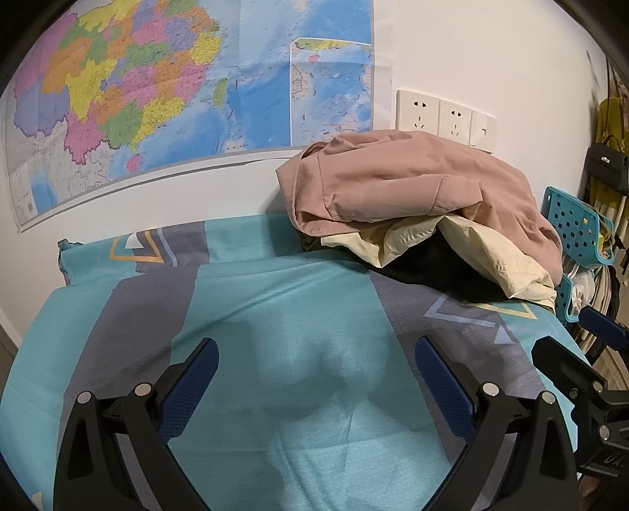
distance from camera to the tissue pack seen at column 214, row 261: no tissue pack visible
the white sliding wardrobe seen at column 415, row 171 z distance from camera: not visible
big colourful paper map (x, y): column 157, row 98
